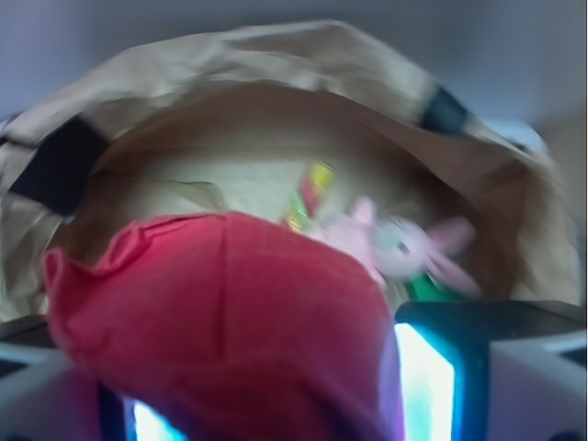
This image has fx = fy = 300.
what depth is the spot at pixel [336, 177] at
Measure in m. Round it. 0.20m.
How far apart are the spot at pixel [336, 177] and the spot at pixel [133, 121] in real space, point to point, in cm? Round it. 13cm.
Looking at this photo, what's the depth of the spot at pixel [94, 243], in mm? 189mm.
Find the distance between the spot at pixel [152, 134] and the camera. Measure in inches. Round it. 7in.
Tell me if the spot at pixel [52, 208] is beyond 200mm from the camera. No.
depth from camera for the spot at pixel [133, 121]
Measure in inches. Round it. 4in.
